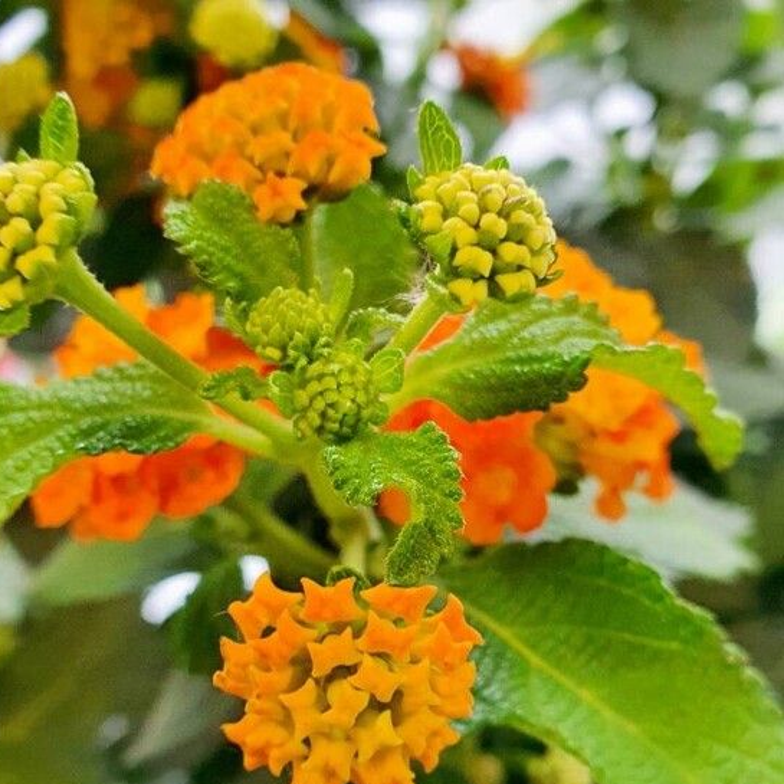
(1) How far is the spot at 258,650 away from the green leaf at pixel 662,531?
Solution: about 0.09 metres
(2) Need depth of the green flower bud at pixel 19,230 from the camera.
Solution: about 0.18 metres
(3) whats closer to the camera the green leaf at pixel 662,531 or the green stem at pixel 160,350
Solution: the green stem
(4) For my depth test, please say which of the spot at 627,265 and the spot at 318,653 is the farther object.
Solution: the spot at 627,265
